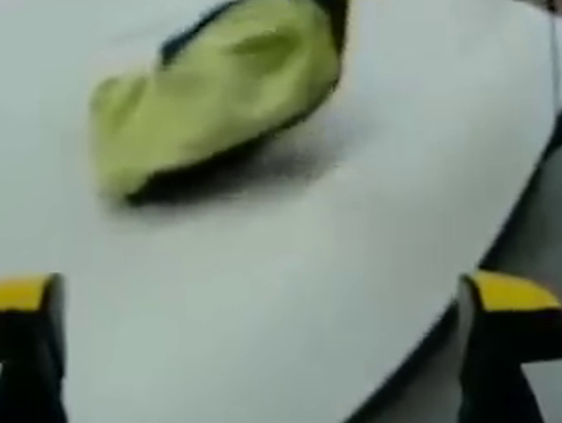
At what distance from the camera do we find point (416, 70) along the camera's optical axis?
0.50 m

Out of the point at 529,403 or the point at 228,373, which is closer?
the point at 529,403

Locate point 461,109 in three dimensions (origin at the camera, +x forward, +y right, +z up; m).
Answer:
(0.444, 0.222, 0.113)

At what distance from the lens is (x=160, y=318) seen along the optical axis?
0.938 ft

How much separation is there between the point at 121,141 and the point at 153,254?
110mm

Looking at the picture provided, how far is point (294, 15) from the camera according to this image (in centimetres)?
33.9

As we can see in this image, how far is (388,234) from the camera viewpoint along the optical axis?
0.34 meters

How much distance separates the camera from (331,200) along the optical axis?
0.36 m

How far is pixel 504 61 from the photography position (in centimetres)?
51.9

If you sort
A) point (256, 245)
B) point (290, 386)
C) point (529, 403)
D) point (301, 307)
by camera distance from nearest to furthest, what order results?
point (529, 403) → point (290, 386) → point (301, 307) → point (256, 245)

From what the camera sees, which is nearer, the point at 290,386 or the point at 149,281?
the point at 290,386

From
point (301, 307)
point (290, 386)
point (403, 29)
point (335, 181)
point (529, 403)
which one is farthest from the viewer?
point (403, 29)

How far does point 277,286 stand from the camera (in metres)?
0.31

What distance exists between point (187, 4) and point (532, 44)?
2.098 feet

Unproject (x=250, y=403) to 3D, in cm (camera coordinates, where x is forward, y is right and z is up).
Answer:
(24.9, -1.8, -13.2)

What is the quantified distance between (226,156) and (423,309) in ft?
0.77

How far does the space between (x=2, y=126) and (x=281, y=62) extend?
366 millimetres

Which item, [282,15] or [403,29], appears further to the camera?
[403,29]

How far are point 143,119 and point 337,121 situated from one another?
20.8 cm

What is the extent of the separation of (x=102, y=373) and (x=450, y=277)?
272 millimetres

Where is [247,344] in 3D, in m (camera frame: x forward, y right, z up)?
(0.276, -0.022, -0.097)

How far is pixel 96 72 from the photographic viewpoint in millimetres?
496

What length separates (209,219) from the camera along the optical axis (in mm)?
346
